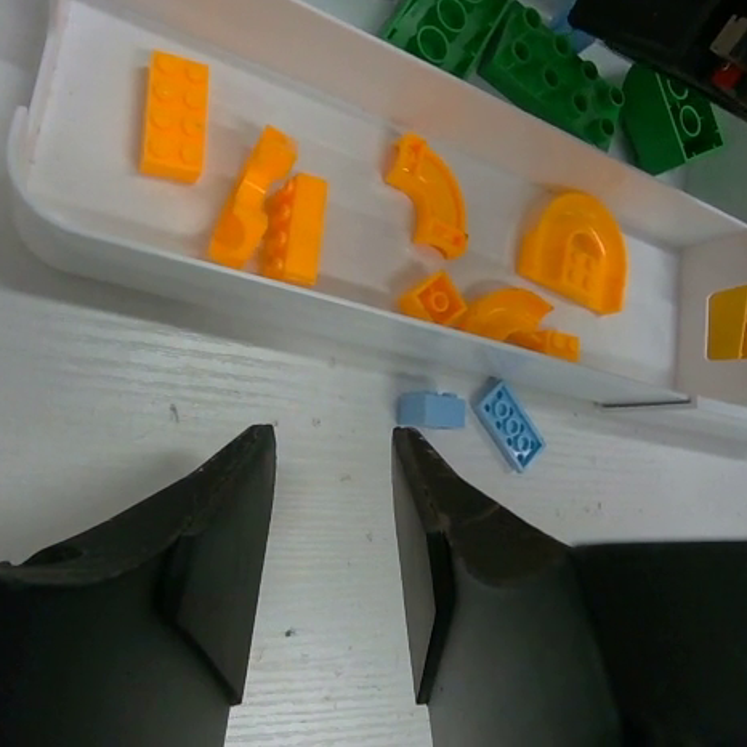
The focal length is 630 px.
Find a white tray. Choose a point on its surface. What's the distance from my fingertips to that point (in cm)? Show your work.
Where the fingertips would meet: at (341, 439), depth ≈ 14.9 cm
White tray: at (300, 72), depth ≈ 19.3 cm
Forward = object depth - fingertip depth = 19.3 - 14.9 = 4.4 cm
Right of the fingertips ≈ -1.4 cm
Down from the fingertips ≈ -10.9 cm
Distance = √(forward² + right² + down²) = √(4.4² + (-1.4)² + (-10.9)²) = 11.8 cm
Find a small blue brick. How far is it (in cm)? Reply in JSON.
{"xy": [502, 417], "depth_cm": 22.6}
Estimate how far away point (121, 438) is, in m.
0.167
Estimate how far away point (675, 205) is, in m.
0.246
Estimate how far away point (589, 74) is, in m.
0.251
